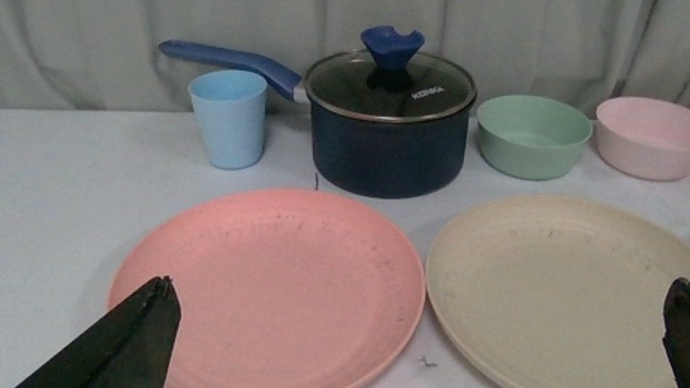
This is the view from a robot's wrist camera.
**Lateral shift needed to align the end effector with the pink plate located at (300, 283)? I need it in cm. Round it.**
left 5

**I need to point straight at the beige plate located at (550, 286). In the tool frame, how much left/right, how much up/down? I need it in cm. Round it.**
right 14; down 25

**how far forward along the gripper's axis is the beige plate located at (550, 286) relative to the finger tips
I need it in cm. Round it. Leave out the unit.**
27

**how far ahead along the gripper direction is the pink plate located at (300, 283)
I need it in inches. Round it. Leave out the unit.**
11

